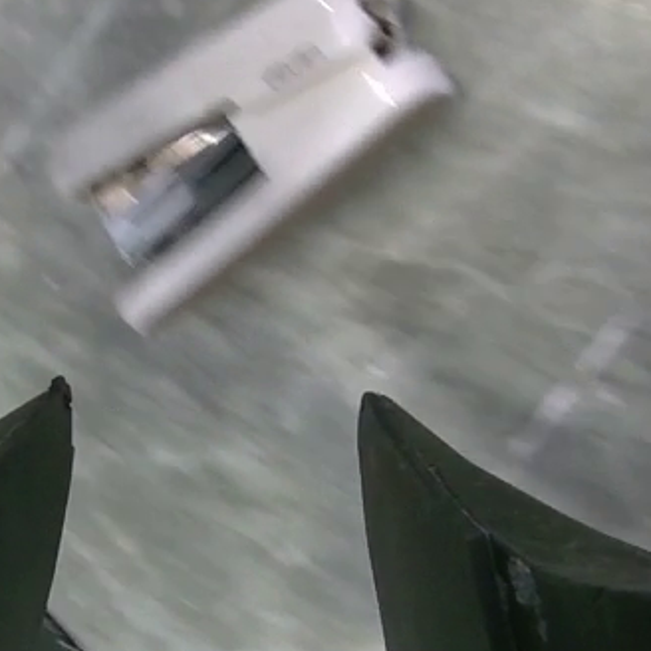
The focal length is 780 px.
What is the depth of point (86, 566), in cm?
28.2
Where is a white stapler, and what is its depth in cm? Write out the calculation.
Pixel: (211, 147)
Opposite edges: (108, 230), (399, 4)
Span in the image = √((399 - 108)² + (230 - 4)²) = 368 px
Actual span ≈ 9.8 cm
Depth = focal length × actual span / span in the image = 780 × 9.8 / 368 = 20.8 cm
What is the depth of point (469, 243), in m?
0.190
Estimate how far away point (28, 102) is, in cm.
25.5
